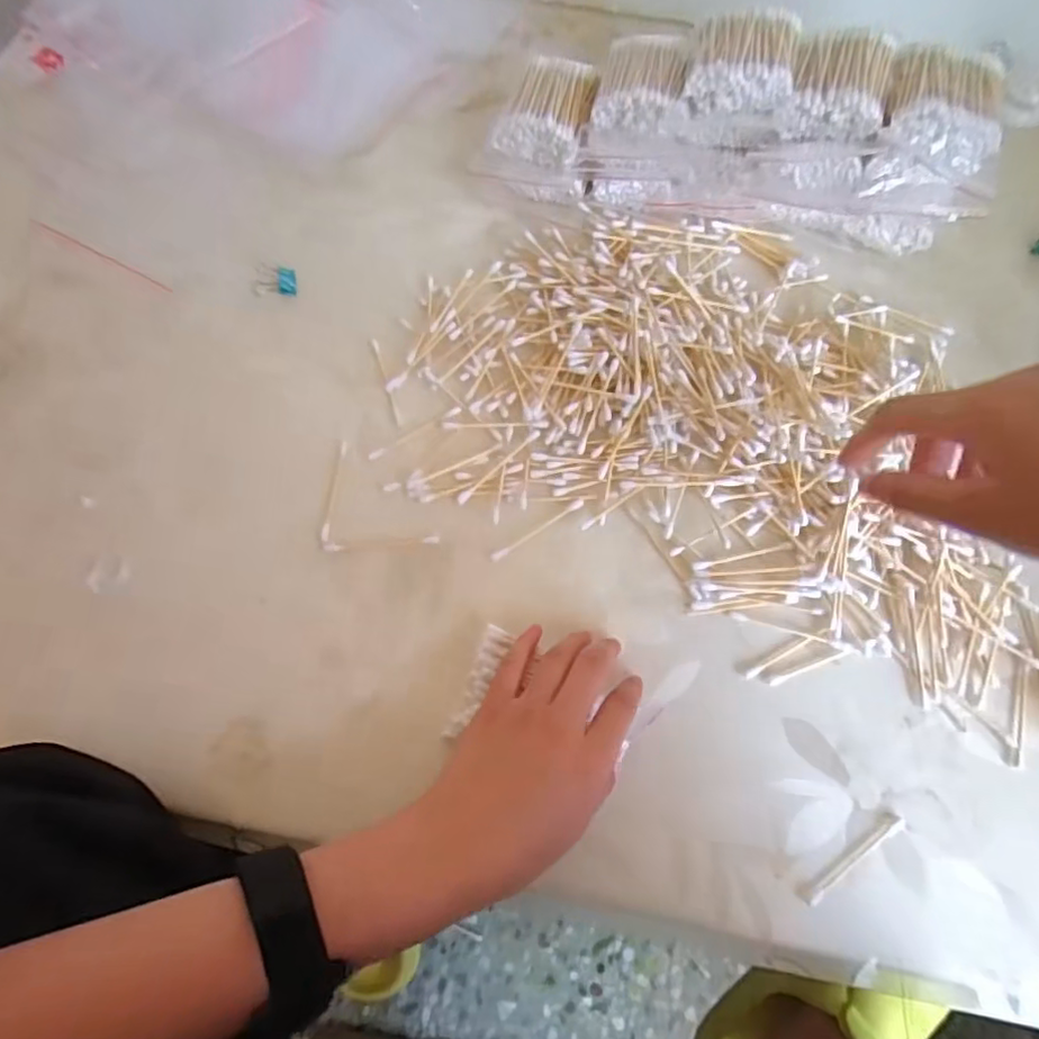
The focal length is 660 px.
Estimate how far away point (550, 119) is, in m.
0.458
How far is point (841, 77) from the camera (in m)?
0.399
